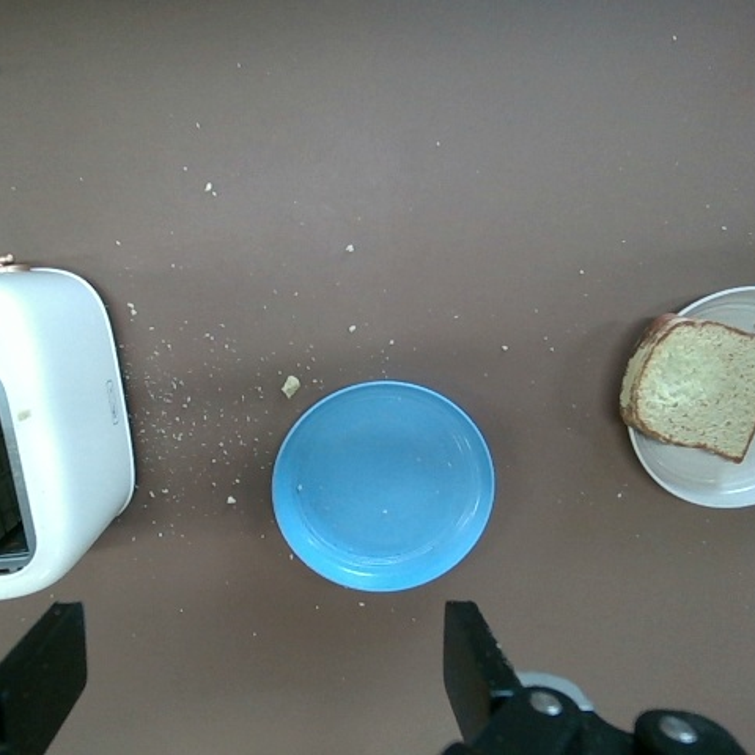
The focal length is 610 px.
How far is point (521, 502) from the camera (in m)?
0.570
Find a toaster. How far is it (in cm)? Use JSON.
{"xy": [5, 345], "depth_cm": 38.0}
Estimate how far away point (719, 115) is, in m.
0.504
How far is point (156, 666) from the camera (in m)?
0.606
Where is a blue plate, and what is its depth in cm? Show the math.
Location: (383, 472)
Edges: (272, 486), (494, 486)
Apparent span = 494 − 272 = 222 px
Real span ≈ 19.8 cm
Depth = focal length × real span ÷ apparent span = 610 × 19.8 ÷ 222 = 54.4 cm
